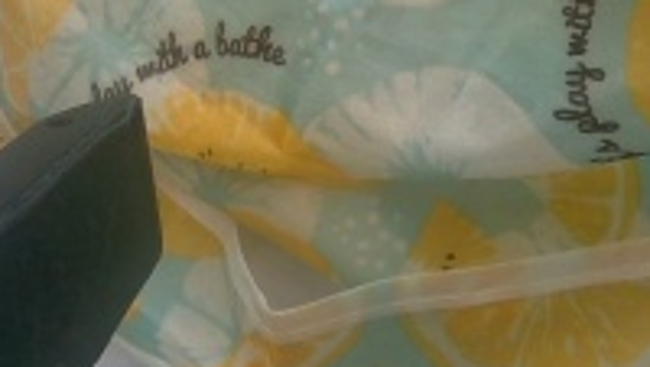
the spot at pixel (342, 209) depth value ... 12.3 cm
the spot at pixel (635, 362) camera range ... 11.1 cm
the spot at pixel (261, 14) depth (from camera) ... 12.0 cm
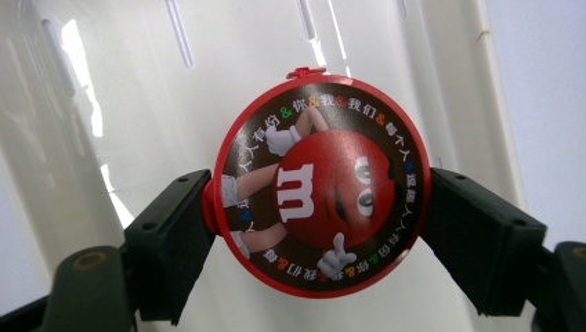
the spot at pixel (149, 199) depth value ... 14.9 cm
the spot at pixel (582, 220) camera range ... 20.1 cm
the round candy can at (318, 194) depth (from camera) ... 7.8 cm
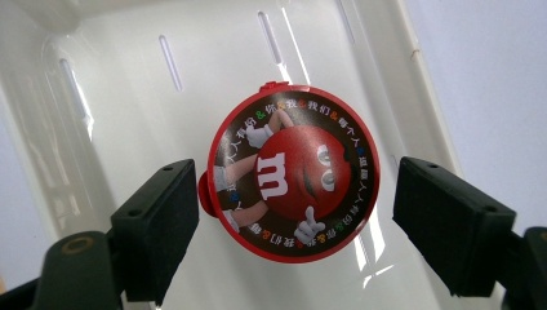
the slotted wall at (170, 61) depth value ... 16.8 cm
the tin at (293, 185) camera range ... 9.9 cm
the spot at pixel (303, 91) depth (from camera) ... 8.6 cm
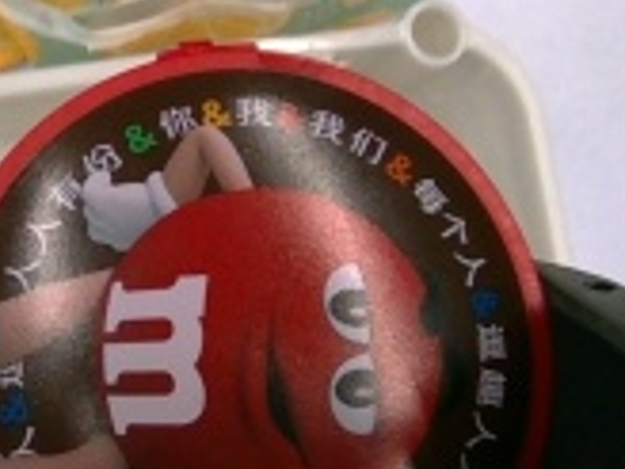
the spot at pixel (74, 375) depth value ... 7.9 cm
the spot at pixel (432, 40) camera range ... 21.1 cm
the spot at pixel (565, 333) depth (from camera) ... 9.0 cm
